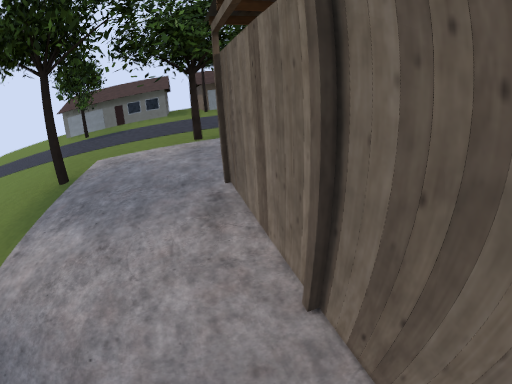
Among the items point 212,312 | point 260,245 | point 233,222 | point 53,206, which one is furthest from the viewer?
point 53,206

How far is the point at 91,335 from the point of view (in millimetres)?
1375

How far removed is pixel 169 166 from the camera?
5506 millimetres

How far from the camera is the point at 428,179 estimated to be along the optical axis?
682mm

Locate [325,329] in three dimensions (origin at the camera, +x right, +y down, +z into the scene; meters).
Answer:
(0.500, 0.989, 1.486)

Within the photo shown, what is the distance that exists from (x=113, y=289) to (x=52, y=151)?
5370mm

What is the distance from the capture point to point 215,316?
167.0 centimetres

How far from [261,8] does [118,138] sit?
12.096 m

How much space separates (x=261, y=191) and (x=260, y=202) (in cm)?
16.8

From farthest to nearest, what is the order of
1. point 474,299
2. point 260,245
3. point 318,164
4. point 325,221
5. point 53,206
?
point 53,206
point 260,245
point 325,221
point 318,164
point 474,299

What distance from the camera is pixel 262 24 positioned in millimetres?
1678

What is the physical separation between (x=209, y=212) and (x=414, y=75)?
2.962 meters

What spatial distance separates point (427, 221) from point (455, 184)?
0.186m

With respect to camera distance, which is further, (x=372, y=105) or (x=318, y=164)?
(x=318, y=164)

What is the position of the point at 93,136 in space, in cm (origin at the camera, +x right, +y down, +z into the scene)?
(-1312.6, -448.3, 1600.8)

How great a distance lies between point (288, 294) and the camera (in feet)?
6.063

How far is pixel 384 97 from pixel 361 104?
14.3cm

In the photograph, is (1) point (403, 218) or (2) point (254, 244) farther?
(2) point (254, 244)

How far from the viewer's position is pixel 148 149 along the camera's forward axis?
7876 mm

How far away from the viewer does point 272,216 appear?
7.853 ft

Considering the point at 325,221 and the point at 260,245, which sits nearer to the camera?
the point at 325,221

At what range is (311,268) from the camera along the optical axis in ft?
4.892

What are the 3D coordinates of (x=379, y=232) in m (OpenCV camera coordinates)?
(0.556, 0.182, 0.975)
